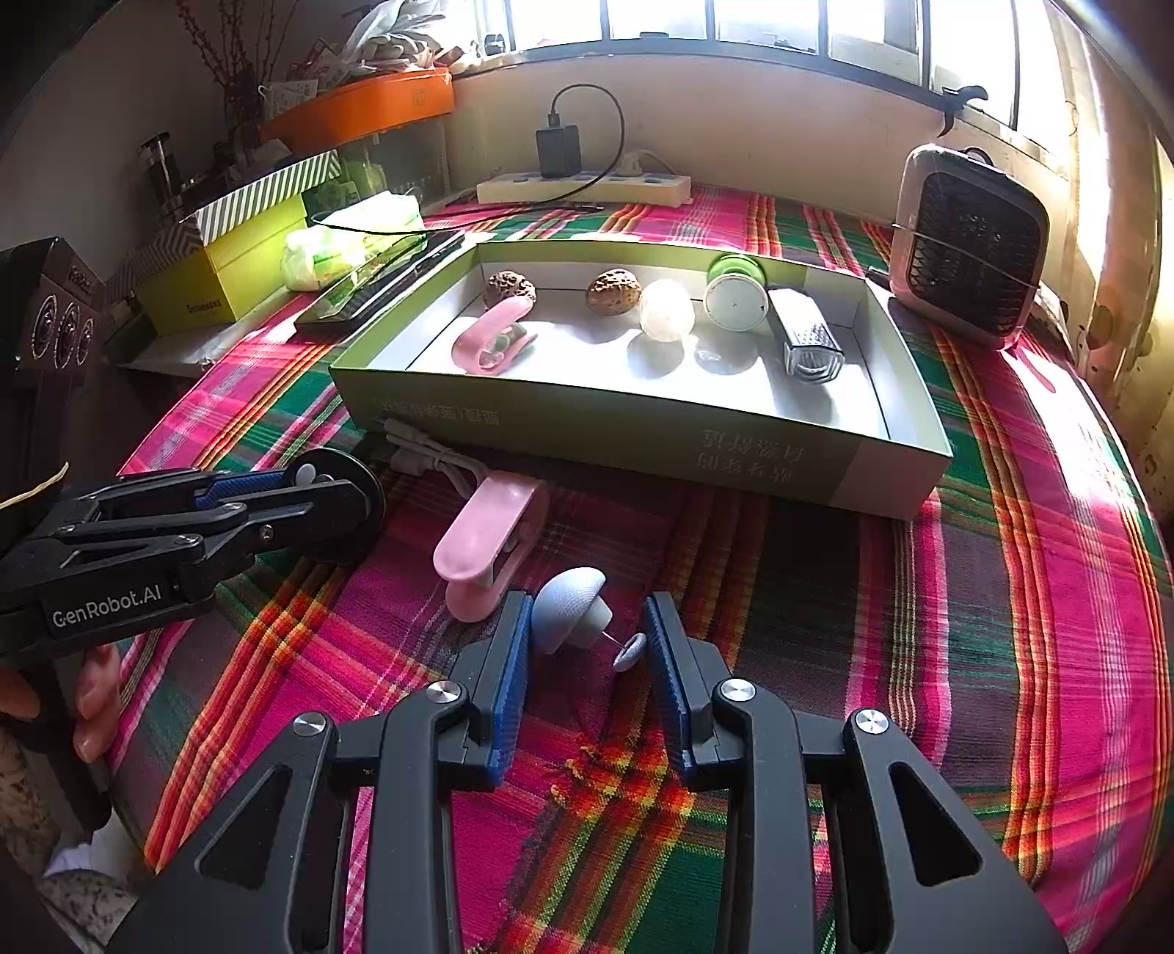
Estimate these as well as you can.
The object referred to as the pink clip at pixel (507, 508) is roughly 1.8 inches long.
Seen from the camera, the cardboard box at pixel (711, 409) lies at a depth of 5.1 inches.
